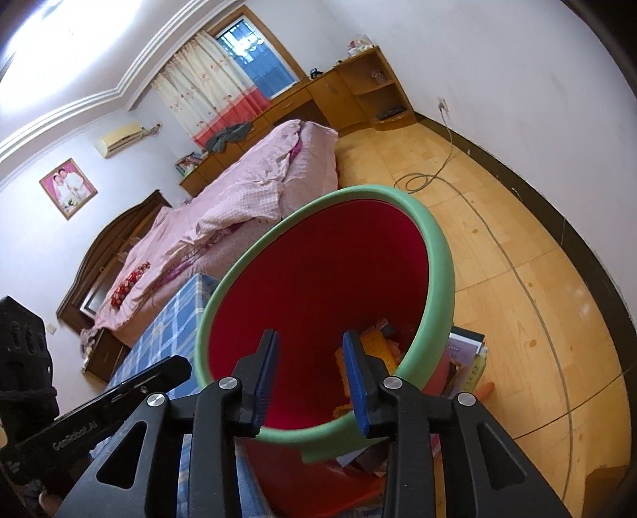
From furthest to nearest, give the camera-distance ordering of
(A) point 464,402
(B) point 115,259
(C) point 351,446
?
(B) point 115,259, (C) point 351,446, (A) point 464,402

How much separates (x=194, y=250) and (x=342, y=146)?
6.766ft

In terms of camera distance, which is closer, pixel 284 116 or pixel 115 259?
pixel 115 259

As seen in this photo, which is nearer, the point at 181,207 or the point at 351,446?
the point at 351,446

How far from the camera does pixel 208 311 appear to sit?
0.251 m

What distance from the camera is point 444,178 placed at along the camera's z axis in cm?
110.4

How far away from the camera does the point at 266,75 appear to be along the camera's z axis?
2488 millimetres

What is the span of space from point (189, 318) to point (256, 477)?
27.3 cm

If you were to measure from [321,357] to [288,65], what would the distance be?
351.8 cm

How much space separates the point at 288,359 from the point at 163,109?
4.133m

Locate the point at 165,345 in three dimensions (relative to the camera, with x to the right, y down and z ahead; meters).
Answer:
(-0.243, 0.120, 0.341)

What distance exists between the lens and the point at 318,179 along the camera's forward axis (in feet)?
3.747

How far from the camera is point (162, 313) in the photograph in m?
0.450

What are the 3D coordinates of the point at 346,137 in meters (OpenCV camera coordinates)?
(0.384, -1.550, 2.511)

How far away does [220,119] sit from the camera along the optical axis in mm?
2778

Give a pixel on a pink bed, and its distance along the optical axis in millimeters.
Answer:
[239,191], 784 millimeters

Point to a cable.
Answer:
(498,239)

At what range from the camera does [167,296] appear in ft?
3.397

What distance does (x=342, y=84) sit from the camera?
2028 millimetres
